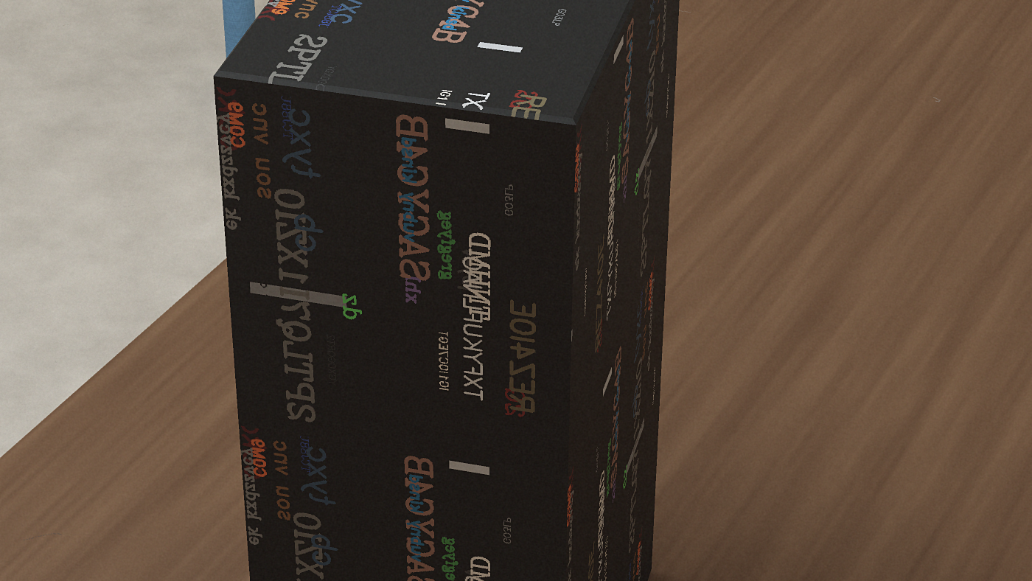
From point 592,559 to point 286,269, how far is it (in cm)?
9.8

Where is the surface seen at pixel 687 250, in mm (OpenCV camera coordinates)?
(50, -12, 706)

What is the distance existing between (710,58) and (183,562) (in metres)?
0.29

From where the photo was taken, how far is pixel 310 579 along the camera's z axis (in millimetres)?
488

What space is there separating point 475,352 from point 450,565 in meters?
0.05

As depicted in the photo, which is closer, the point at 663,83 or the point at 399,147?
the point at 399,147

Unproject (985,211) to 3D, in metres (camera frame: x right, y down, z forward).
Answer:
(0.140, -0.023, 0.724)

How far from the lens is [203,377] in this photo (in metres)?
0.65

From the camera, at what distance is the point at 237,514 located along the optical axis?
0.61 m

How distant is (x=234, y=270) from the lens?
44.9 cm

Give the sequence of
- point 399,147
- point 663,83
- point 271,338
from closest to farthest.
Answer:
1. point 399,147
2. point 271,338
3. point 663,83

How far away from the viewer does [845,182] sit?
737mm

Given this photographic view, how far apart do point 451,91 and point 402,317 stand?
0.05 meters

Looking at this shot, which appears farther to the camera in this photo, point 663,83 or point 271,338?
point 663,83

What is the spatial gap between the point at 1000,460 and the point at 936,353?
4.8 cm

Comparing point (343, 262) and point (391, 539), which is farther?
point (391, 539)

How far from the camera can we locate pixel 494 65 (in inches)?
16.88

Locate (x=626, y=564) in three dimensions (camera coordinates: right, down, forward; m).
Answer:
(0.025, 0.061, 0.546)

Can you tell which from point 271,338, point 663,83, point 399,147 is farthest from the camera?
point 663,83

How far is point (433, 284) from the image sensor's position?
43.9 cm

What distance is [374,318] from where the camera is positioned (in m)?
0.45

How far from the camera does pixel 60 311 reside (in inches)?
74.76

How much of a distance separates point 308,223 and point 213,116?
68.18 inches
